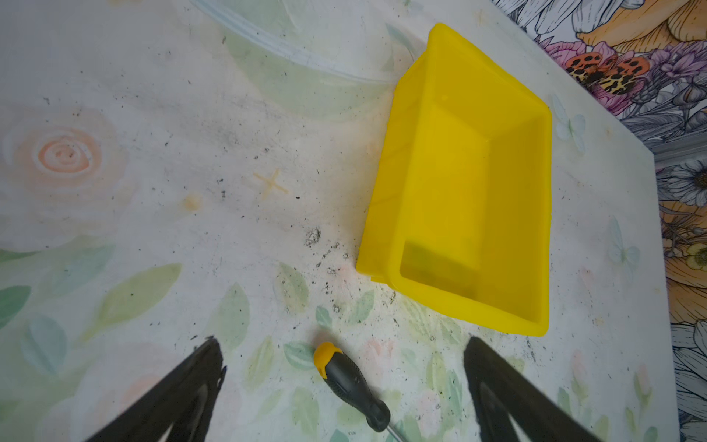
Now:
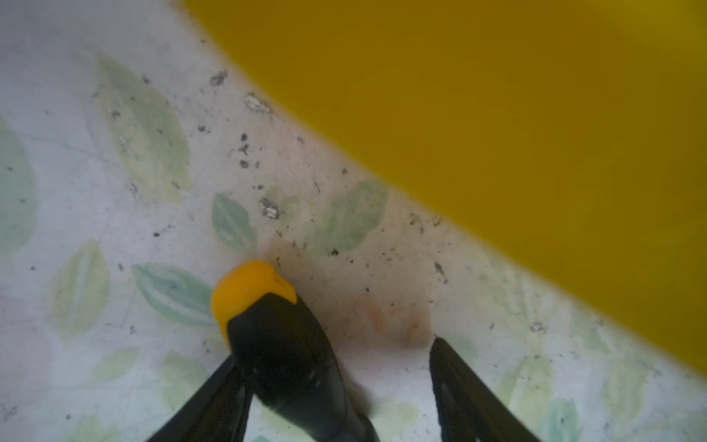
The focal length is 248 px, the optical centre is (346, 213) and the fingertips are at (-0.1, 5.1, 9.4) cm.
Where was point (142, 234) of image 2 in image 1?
[289, 328]
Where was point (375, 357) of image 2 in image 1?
[379, 367]
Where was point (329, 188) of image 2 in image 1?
[355, 296]
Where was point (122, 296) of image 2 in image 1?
[278, 361]
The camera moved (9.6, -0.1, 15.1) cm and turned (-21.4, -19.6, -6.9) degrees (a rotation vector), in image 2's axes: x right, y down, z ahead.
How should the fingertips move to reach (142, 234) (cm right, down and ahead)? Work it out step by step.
In image 1: (289, 328)
Lens distortion: small
Corrected for the turn = (289, 328) rotated by (21.4, 19.6, 6.9) degrees = (370, 224)
Parallax in x = 370 - 142 = 228 px
Pixels from centre = 370 - 346 = 24 px
Depth = (focal length × move right - pixels from centre × move ahead) / parallax = (248 × 9.6 - 24 × 15.1) / 228 = (2380.8 - 362.4) / 228 = 2018.4 / 228 = 8.9 cm
Right of the camera = (x - centre x) × depth / focal length = (142 - 346) × 8.9 / 248 = -7.3 cm
Down from the camera = (y - centre y) × depth / focal length = (234 - 213) × 8.9 / 248 = 0.8 cm
From the fingertips = (right, down, depth) - fingertips = (-7.3, 0.8, 8.9) - (-0.1, 5.1, 9.4) = (-7.2, -4.3, -0.5) cm
Between the fingers? no
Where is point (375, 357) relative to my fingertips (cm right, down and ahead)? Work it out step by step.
In image 1: (379, 367)
Lens distortion: small, but non-square pixels can throw off triangulation
Estimated depth ≈ 10.4 cm
Right of the camera ≈ 1.3 cm
Down from the camera ≈ 5.6 cm
From the fingertips = (right, down, depth) - fingertips = (1.3, 5.6, 10.4) - (-0.1, 5.1, 9.4) = (1.4, 0.5, 1.0) cm
Between the fingers? maybe
